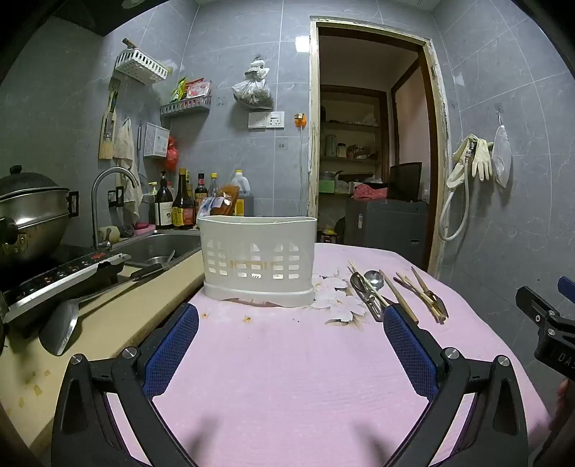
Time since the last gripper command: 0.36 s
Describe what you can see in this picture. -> A grey-tiled kitchen with a pink-covered surface holding a white slotted container and some utensils, a counter with a sink and stove on the left, an open doorway behind, and your gripper's dark fingers with blue pads in the foreground.
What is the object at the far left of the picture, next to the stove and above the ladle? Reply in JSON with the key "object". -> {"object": "metal cooking pot with a dark lid"}
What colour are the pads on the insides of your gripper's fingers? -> Dark blue
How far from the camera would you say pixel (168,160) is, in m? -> 0.917 m
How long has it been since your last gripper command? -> 0.36 s
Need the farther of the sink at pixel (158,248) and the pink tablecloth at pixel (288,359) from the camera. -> The sink
